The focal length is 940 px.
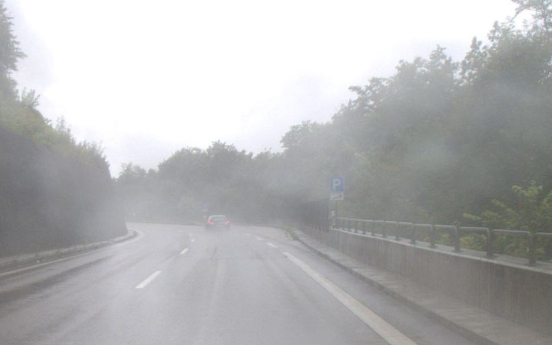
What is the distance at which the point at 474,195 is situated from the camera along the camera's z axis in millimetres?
34115

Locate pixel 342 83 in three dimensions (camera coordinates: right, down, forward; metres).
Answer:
(2.69, -3.43, 38.48)

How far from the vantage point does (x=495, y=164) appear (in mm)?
28586

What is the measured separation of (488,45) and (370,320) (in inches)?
528

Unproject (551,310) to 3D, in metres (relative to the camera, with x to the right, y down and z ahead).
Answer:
(3.17, 1.52, 10.86)

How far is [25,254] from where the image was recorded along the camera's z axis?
33.3 meters

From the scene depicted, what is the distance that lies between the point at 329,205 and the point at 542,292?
2765 centimetres

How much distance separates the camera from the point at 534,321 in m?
11.3

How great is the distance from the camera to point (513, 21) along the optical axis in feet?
96.1

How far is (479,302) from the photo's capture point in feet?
46.2

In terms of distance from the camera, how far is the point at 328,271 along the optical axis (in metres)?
38.6

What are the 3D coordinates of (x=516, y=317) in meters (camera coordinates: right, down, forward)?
(3.10, 1.78, 12.17)

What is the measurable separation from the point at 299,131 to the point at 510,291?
2659cm

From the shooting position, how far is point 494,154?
30.9 m

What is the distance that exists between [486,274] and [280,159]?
2527 cm

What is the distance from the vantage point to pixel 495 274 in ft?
43.3

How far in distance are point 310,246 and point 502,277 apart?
84.9 ft

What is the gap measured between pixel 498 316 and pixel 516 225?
11.4 m
